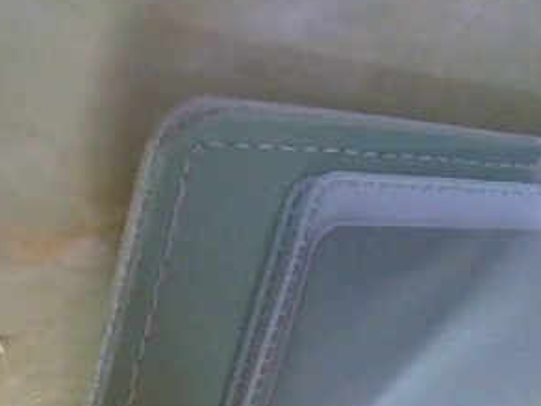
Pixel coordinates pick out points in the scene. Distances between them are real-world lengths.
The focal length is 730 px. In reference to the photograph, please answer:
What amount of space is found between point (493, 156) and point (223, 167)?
1.60 inches

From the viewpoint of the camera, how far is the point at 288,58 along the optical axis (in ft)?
0.26

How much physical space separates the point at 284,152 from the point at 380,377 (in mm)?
37

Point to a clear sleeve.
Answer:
(430, 364)

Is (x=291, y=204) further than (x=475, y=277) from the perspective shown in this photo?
No

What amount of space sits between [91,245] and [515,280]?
6.5cm

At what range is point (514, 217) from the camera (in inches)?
4.02

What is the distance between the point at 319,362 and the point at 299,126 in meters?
0.03

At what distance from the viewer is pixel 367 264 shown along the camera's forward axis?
88mm

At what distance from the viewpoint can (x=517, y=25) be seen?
103 millimetres

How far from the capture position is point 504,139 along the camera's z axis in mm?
100

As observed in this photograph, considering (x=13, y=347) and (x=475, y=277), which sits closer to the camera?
(x=13, y=347)

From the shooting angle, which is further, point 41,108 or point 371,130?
point 371,130

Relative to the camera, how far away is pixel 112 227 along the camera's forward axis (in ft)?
0.24

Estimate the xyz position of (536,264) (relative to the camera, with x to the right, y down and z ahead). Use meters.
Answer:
(0.038, 0.009, 0.110)

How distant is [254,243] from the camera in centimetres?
7.8

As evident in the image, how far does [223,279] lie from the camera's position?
0.08 metres

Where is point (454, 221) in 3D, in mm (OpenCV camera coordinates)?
(23, 2, 95)
